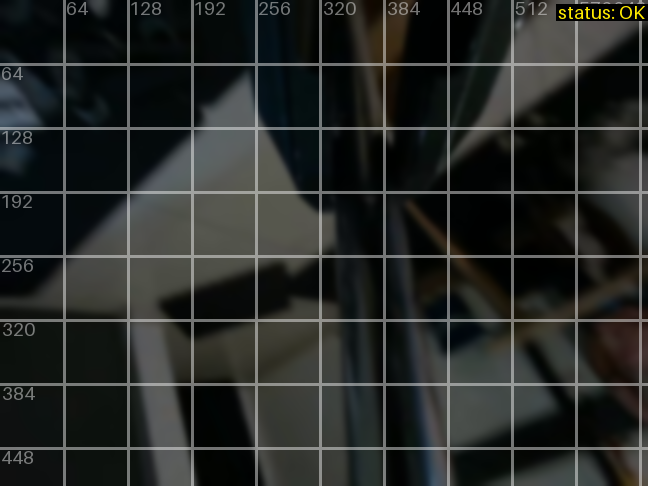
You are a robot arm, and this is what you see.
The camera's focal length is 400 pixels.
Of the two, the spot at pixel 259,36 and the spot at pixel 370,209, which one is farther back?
the spot at pixel 370,209
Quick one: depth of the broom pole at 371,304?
about 3.2 inches
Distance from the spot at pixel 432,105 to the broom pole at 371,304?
about 1.5 inches
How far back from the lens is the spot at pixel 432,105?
about 2.8 inches
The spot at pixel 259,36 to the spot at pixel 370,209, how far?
about 1.6 inches
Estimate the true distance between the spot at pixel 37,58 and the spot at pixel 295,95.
about 35.1 inches
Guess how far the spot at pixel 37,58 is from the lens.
about 28.5 inches
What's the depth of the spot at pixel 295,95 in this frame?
about 2.6 inches
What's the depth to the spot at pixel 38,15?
about 26.5 inches
